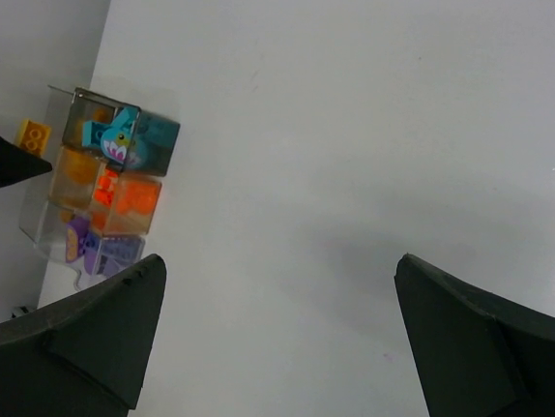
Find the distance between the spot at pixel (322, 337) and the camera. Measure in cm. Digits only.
35.2
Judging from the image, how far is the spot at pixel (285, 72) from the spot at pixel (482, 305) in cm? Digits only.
35.3
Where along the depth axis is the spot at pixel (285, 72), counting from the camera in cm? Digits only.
39.8
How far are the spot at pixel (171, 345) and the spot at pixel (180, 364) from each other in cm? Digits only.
2.5
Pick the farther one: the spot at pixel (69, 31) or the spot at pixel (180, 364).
spot at pixel (69, 31)
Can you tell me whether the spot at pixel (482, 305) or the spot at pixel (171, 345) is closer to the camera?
spot at pixel (482, 305)
